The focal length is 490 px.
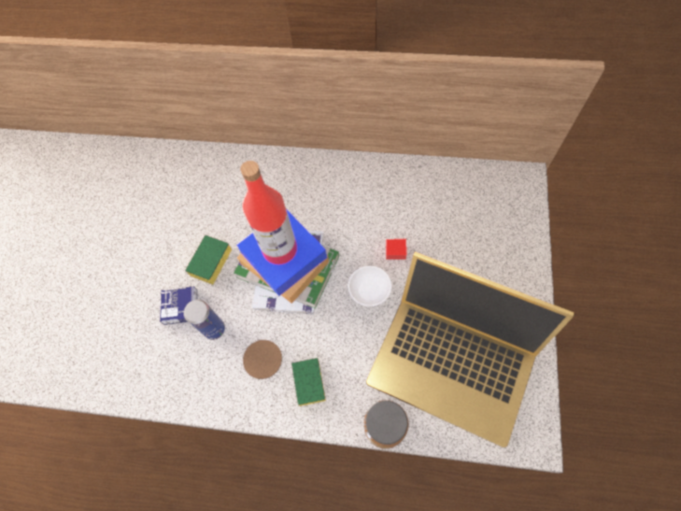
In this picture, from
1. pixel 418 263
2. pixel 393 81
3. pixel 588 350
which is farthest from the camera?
pixel 588 350

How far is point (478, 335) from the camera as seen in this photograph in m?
1.084

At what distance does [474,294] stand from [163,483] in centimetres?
149.8

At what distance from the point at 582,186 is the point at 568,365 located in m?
0.853

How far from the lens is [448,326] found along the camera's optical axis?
3.592ft

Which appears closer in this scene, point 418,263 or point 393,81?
point 418,263

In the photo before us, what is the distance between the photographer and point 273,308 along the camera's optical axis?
3.714ft

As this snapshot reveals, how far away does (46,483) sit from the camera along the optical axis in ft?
6.123

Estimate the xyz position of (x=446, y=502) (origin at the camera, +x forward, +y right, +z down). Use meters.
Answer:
(1.774, 0.382, 0.894)

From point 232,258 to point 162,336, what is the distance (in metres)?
0.245

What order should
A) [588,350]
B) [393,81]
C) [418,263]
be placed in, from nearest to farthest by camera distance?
[418,263] → [393,81] → [588,350]

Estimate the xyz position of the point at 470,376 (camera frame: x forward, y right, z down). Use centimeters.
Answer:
(104.7, 27.5, 25.8)

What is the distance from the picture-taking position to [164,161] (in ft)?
4.398

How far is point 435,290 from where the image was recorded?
1.033m

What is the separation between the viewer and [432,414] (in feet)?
3.347

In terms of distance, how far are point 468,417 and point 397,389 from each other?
0.154m

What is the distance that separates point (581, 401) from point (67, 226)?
186.0 centimetres

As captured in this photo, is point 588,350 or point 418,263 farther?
point 588,350

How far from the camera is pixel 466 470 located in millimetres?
1815

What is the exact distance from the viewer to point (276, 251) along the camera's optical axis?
99.7 cm

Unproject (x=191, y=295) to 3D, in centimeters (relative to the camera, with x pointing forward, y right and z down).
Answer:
(114.1, -34.5, 9.4)

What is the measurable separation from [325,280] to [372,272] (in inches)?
4.40

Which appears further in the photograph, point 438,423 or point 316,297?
point 316,297
